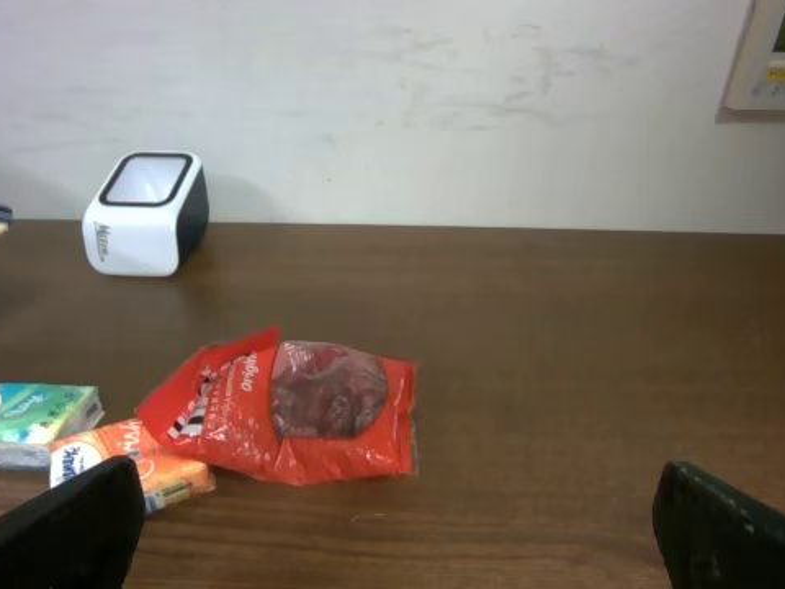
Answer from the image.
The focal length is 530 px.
**Question:** How far does the camera sit from the packet at 177,476 (cm)? Return JSON.
**Answer:** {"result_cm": 27.9}

**Question:** tool tip to the red bag at 290,411, distance please
Measure in cm. Return JSON.
**Answer:** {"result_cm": 22.5}

**Question:** To center the gripper on the packet at 177,476, go left or right? Return JSON.
**Answer:** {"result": "left"}

